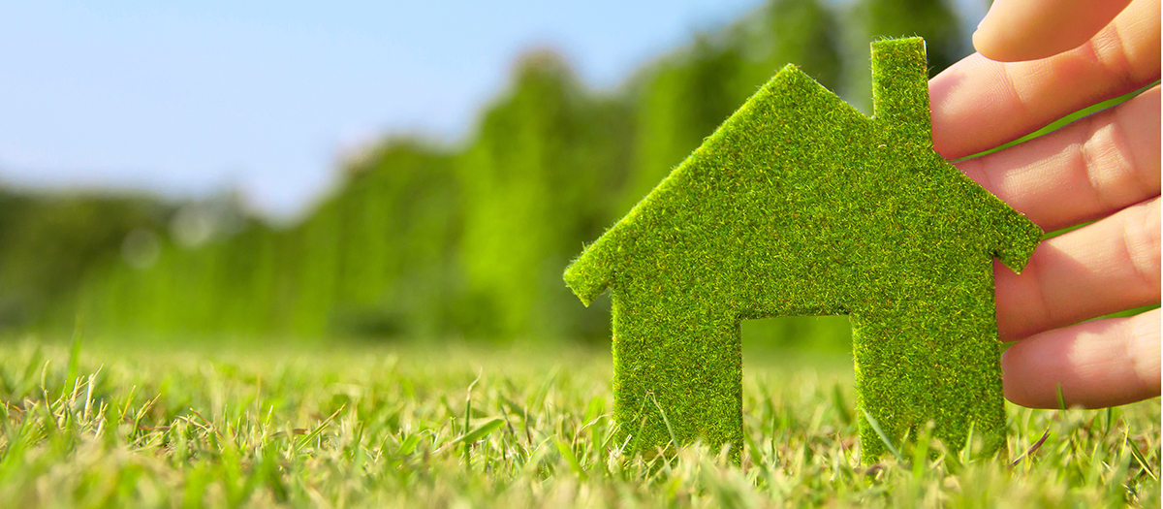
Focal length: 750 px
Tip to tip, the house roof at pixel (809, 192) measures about 7.6 cm.
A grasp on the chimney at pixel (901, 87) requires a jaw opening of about 1.0 cm.
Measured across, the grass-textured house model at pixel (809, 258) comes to 7.7 cm.
